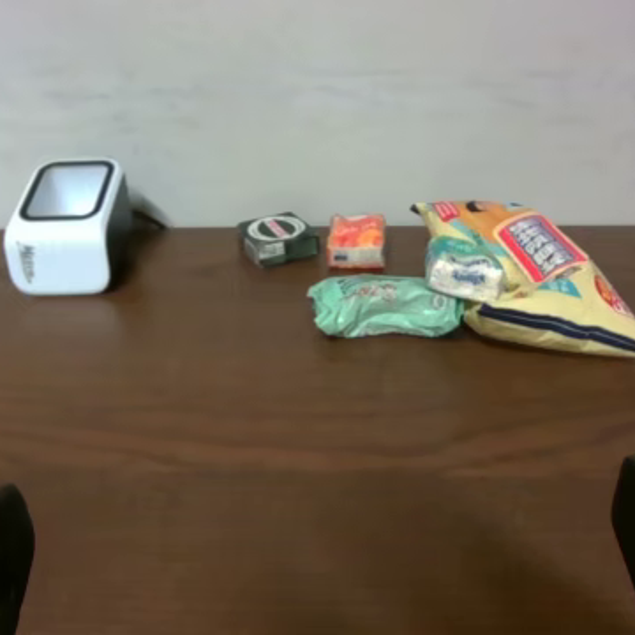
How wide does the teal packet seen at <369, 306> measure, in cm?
around 4.2 cm
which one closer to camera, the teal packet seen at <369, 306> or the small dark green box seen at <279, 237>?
the teal packet
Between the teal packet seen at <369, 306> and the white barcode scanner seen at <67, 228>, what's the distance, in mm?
around 256 mm
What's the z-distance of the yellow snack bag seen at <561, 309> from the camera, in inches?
around 14.8 in
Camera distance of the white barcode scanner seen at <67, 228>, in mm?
around 469 mm
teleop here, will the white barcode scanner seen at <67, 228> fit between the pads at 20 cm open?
yes
